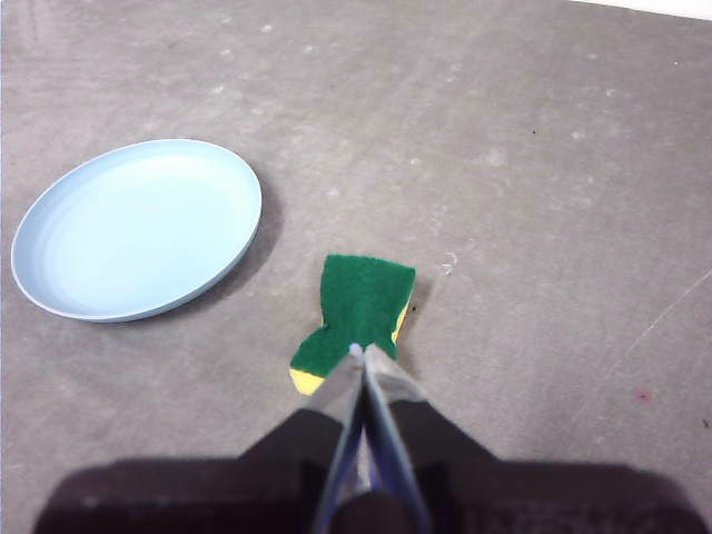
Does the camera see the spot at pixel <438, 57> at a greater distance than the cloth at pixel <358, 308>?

Yes.

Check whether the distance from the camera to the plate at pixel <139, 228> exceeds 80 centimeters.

No.

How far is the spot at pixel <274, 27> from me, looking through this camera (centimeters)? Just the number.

66.1

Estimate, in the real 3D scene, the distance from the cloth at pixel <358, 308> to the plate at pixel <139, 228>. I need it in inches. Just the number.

8.9

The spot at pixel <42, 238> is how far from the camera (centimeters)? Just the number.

42.7

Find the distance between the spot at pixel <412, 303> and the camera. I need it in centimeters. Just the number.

38.0

